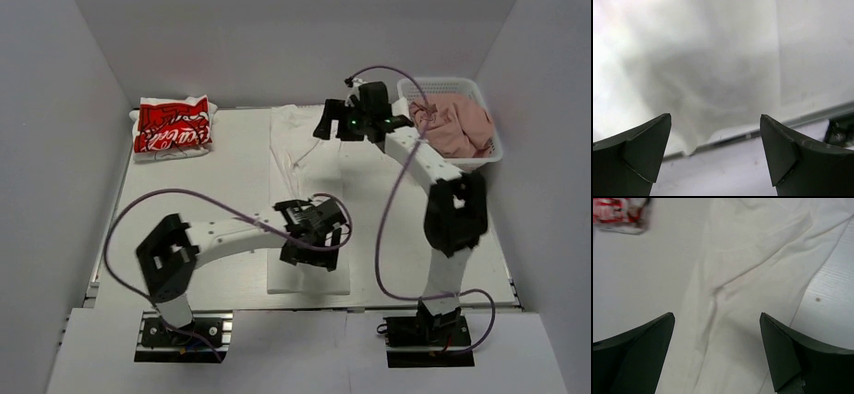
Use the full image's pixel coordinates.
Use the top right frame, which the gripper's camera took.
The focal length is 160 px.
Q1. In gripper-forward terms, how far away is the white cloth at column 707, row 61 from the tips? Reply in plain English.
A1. The fingertips would draw level with the white cloth at column 707, row 61 after a forward move of 1.8 in.

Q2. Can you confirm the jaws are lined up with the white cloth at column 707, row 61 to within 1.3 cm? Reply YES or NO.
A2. NO

